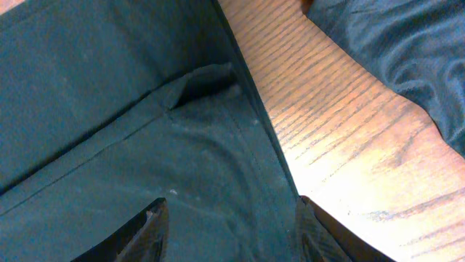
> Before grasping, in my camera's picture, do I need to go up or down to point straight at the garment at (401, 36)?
up
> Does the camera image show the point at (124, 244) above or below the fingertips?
below
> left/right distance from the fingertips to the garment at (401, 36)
right 9.7 centimeters
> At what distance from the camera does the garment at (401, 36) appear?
13.3 centimeters
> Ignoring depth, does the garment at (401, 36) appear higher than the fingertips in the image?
yes
